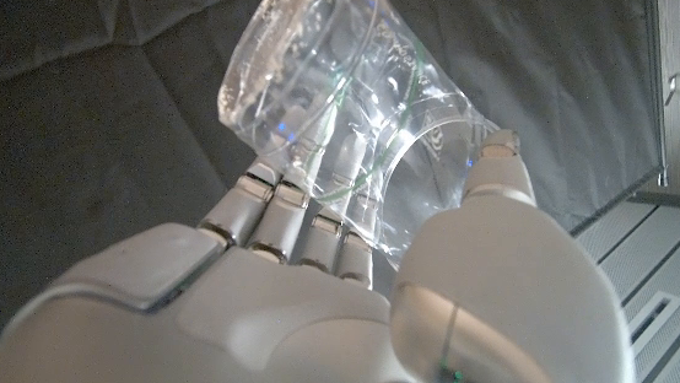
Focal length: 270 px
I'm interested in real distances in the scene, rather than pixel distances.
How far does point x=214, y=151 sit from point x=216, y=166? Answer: Just about 2.2 cm.
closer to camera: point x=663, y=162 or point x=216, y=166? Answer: Point x=216, y=166.
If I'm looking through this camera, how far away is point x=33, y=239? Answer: 39.0 cm, roughly.
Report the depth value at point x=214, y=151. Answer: Point x=214, y=151 sits about 44.8 cm away.
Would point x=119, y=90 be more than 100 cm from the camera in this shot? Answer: no
